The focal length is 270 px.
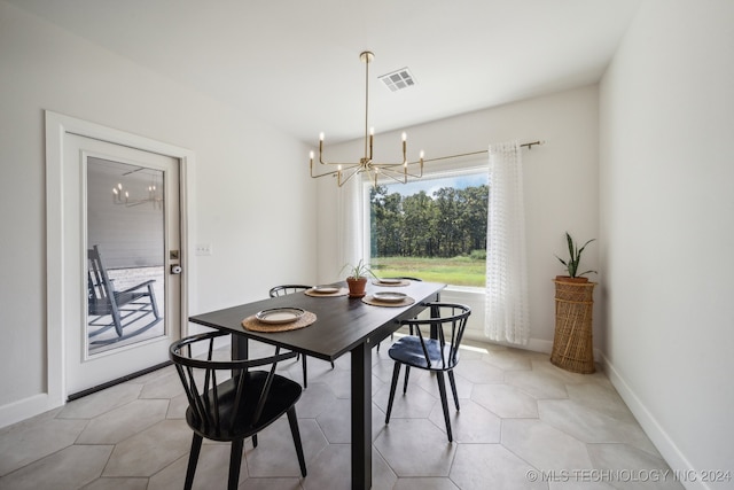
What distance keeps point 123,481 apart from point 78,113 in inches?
96.4

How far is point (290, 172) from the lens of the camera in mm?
3893

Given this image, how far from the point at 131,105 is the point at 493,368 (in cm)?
393

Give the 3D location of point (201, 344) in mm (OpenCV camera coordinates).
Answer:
(-1768, 1064, 2914)

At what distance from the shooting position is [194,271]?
9.07 ft

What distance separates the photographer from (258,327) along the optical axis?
141cm

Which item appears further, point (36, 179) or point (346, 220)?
point (346, 220)

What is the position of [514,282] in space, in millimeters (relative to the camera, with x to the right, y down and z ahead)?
(1546, 397, 2865)

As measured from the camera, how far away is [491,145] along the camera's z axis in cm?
299

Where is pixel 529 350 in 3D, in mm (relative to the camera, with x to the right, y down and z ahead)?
(1728, 1123, 2908)

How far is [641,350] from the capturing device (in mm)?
1805

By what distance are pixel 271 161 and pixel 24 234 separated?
229cm

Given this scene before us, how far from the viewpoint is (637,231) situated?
6.18ft

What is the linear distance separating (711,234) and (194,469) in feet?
8.17

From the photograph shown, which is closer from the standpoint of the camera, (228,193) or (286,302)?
(286,302)

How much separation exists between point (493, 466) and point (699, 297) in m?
1.28

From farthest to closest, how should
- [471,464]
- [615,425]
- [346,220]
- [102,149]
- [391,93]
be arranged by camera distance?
[346,220]
[391,93]
[102,149]
[615,425]
[471,464]

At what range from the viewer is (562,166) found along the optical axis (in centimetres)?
276

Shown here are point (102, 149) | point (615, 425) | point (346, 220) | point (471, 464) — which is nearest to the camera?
point (471, 464)

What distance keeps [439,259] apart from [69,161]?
3.66m

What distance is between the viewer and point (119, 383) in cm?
228

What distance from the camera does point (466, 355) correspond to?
2.83 metres

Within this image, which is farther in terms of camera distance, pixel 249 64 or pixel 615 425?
pixel 249 64
